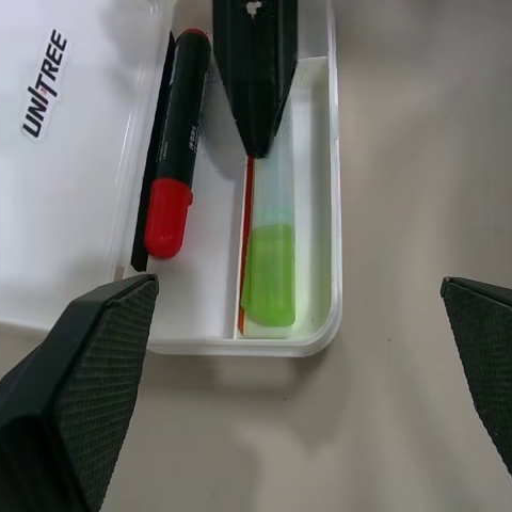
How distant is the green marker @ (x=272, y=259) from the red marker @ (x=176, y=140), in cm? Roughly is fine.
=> 6 cm
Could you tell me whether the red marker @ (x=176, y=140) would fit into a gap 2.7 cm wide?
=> Yes
